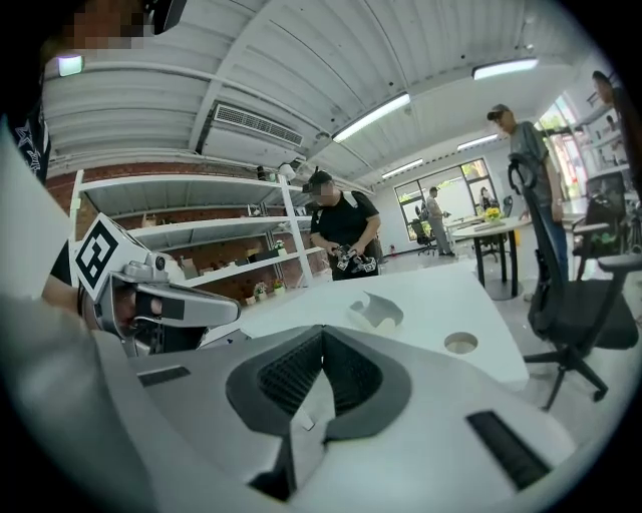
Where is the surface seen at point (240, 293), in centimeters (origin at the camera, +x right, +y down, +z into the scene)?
(-102.6, 49.2, 171.2)

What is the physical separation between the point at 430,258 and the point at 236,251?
4.393 m

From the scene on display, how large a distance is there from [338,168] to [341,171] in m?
0.203

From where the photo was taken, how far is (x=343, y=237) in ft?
3.983

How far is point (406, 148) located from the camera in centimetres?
307.0

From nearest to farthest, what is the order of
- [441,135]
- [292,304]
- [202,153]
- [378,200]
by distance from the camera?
1. [292,304]
2. [202,153]
3. [441,135]
4. [378,200]

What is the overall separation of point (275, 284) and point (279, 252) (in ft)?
1.246

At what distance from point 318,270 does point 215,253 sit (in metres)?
1.786

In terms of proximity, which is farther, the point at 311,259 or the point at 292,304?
the point at 311,259

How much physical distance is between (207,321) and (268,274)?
6.726ft

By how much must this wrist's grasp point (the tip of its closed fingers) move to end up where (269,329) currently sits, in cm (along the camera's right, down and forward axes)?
(-18.0, 21.0, 37.2)

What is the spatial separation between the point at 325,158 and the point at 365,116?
170.9 centimetres

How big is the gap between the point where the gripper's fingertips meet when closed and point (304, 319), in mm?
439

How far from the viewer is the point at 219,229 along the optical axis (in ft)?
4.135

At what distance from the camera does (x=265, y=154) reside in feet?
6.441

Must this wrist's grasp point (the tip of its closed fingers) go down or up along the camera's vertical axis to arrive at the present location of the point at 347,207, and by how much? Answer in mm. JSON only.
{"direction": "up", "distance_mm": 418}

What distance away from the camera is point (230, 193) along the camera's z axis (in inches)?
58.56

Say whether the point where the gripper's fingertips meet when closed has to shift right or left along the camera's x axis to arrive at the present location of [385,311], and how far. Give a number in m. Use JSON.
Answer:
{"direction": "right", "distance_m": 0.168}

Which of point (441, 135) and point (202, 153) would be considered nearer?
point (202, 153)

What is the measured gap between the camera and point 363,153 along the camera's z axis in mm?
3207

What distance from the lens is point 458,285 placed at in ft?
1.213

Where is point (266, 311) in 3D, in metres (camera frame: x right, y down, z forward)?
(-0.502, 0.511, 1.248)

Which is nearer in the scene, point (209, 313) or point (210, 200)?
point (209, 313)

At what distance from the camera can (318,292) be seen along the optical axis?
82.1 cm

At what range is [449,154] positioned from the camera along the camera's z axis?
11.523 ft

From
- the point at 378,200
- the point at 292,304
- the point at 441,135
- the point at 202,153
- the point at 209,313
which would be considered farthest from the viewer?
the point at 378,200

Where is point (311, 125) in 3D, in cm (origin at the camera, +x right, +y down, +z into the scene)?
(-18.6, -205.9, 200.9)
